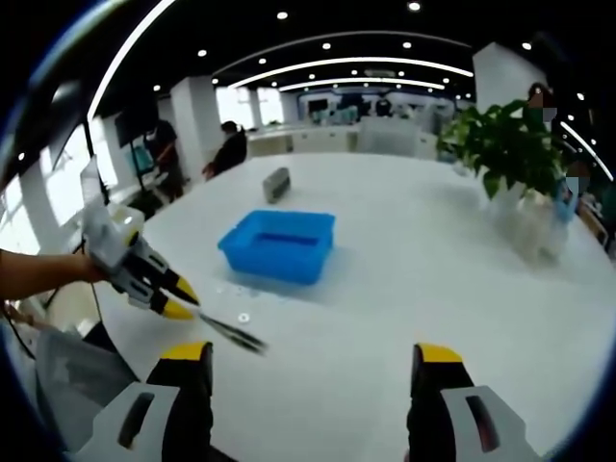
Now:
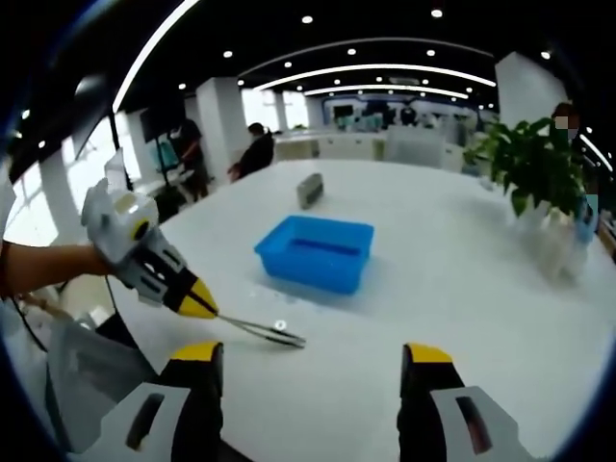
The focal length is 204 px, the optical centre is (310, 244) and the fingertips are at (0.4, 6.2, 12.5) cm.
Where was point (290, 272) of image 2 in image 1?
[253, 266]
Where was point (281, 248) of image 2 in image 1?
[245, 243]
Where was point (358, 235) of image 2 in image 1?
[319, 225]
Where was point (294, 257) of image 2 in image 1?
[257, 251]
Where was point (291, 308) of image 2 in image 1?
[254, 301]
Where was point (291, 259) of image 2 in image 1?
[254, 253]
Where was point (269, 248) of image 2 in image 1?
[232, 244]
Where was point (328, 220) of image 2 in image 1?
[290, 213]
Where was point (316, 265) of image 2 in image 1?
[274, 256]
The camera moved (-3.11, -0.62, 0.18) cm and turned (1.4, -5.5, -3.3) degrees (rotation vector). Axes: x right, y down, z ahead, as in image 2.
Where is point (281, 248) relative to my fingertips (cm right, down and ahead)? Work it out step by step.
Same point in image 1: (245, 243)
Lens distortion: too large to triangulate
Estimated depth ≈ 37.9 cm
Right of the camera = (x − centre x) × depth ÷ focal length = (281 − 310) × 37.9 ÷ 204 = -5.4 cm
Down from the camera = (y − centre y) × depth ÷ focal length = (248 − 244) × 37.9 ÷ 204 = 0.7 cm
Offset = (right, down, depth) − fingertips = (-5.4, 0.7, 37.9) − (0.4, 6.2, 12.5) = (-5.8, -5.5, 25.4) cm
Would the fingertips close on that exact spot? no
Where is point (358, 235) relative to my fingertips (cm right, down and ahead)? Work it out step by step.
Same point in image 1: (319, 225)
Lens distortion: small
Without the rotation = (319, 225) rotated by (-1.4, 5.5, 3.3) degrees = (340, 231)
Disparity in x = 340 − 358 = -18 px
Pixels from centre = 340 − 310 = 30 px
Depth = (focal length × move right − pixels from centre × move ahead) ÷ disparity = (204 × (-3.11) − 30 × 0.18) ÷ (-18) = (-634.44 − 5.4) ÷ (-18) = -639.84 ÷ (-18) = 35.5 cm
Right of the camera = (x − centre x) × depth ÷ focal length = (358 − 310) × 35.5 ÷ 204 = 8.4 cm
Down from the camera = (y − centre y) × depth ÷ focal length = (235 − 244) × 35.5 ÷ 204 = -1.6 cm
Offset = (right, down, depth) − fingertips = (8.4, -1.6, 35.5) − (0.4, 6.2, 12.5) = (8.0, -7.8, 23.0) cm
Would the fingertips close on that exact spot? no
